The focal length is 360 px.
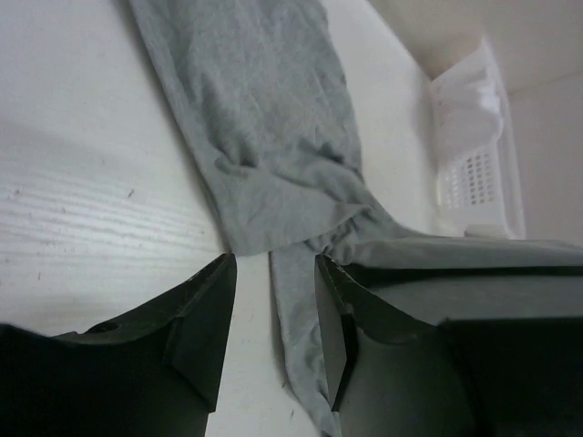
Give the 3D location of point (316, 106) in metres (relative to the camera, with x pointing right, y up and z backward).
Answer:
(0.033, 0.122, -0.368)

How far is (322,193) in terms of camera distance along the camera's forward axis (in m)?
0.356

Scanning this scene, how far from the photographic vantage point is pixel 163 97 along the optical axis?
23.2 cm

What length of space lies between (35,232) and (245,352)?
0.509 feet

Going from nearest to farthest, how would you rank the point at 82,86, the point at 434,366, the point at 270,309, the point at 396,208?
1. the point at 434,366
2. the point at 82,86
3. the point at 270,309
4. the point at 396,208

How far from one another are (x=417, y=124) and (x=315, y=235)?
37.6 cm

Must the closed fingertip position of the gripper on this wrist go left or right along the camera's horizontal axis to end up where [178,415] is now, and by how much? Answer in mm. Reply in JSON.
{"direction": "left", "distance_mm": 18}

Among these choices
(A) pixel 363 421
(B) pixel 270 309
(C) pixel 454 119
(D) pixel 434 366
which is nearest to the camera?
(D) pixel 434 366

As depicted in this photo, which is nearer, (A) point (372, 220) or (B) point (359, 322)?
(B) point (359, 322)

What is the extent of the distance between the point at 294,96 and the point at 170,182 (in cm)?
17.1

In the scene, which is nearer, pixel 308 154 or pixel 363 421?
pixel 363 421

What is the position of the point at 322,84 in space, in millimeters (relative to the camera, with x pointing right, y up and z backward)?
(40, 150, -381)

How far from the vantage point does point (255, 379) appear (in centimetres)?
26.2

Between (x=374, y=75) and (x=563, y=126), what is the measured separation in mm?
489

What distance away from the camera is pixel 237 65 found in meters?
0.286

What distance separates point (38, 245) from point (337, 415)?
16.0 centimetres

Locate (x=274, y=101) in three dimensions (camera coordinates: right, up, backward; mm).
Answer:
(-9, 109, -317)

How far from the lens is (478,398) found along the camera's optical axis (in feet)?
0.098

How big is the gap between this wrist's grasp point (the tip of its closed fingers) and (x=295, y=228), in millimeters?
168

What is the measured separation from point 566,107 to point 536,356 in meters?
0.906

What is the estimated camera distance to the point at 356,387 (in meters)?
0.061

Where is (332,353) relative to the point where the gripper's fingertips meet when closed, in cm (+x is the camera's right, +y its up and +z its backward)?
(1.7, -1.8, 5.6)

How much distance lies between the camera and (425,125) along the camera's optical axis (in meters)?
0.633

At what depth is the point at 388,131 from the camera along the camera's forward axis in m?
0.502

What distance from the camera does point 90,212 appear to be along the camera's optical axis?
7.45 inches

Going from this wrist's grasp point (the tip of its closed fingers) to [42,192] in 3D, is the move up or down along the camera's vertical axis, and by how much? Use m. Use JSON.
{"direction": "up", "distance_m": 0.032}

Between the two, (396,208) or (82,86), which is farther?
(396,208)
